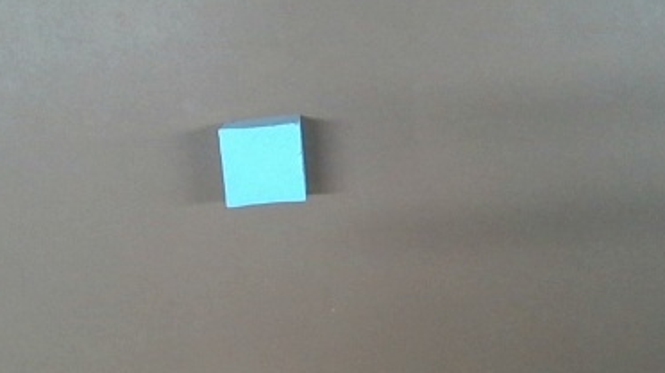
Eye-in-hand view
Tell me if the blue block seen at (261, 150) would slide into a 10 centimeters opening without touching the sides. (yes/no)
Yes
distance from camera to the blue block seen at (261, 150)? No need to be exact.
Roughly 51 centimeters.
